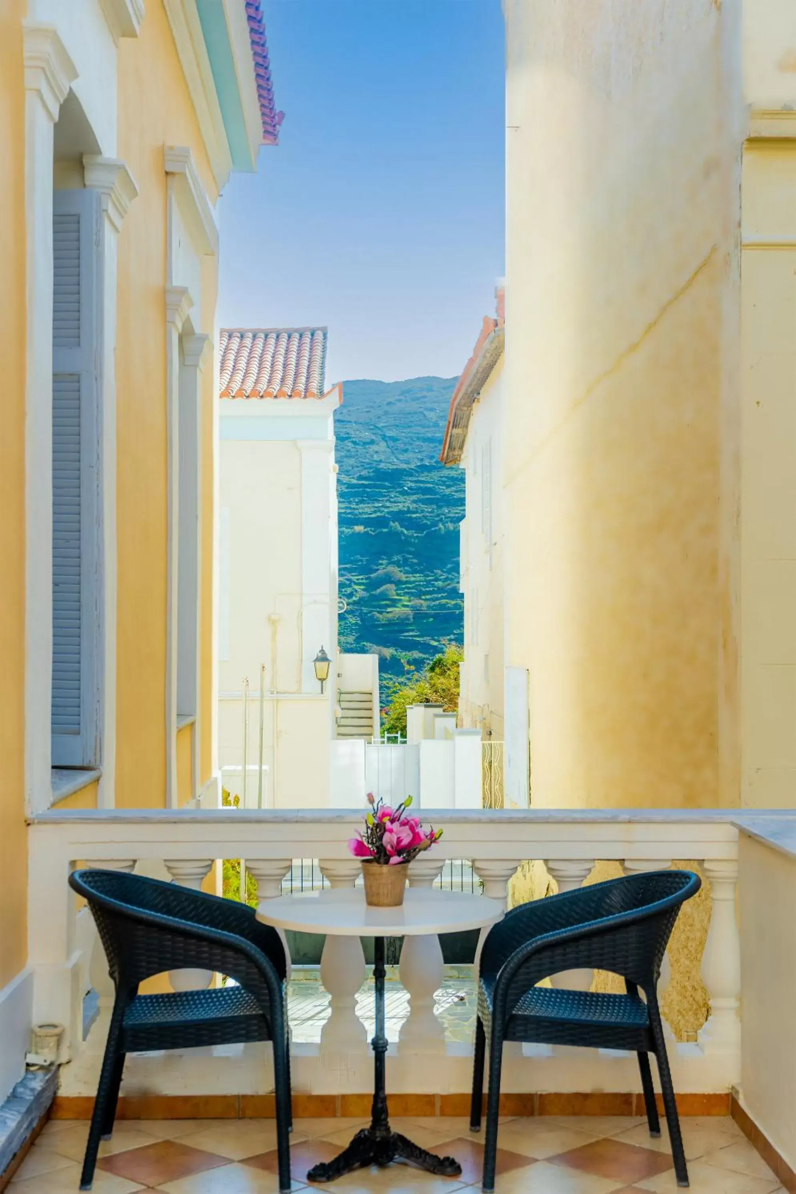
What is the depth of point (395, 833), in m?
3.45
